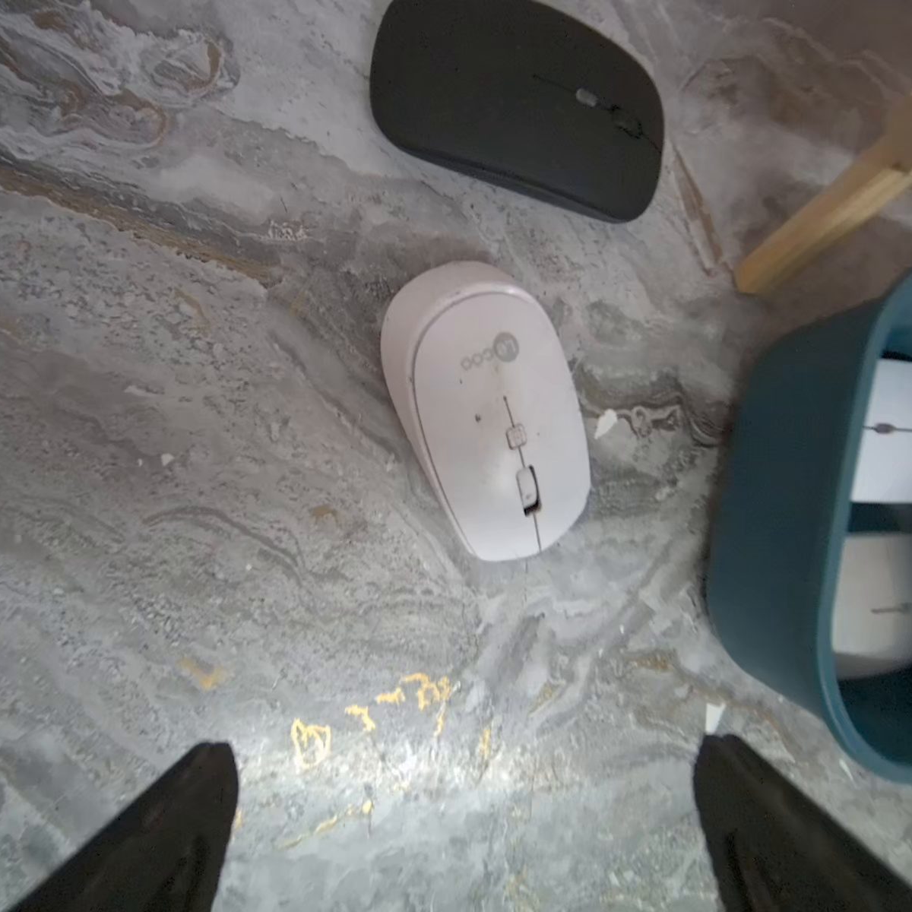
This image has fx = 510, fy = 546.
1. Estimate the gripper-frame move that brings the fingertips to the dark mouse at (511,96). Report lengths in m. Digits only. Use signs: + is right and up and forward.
[0.015, 0.114, 0.142]
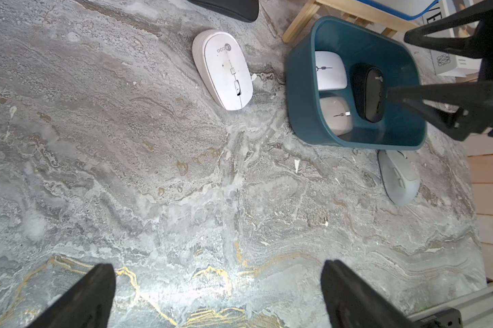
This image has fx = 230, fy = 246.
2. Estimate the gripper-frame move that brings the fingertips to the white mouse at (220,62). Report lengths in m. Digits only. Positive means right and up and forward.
[0.003, 0.042, 0.212]
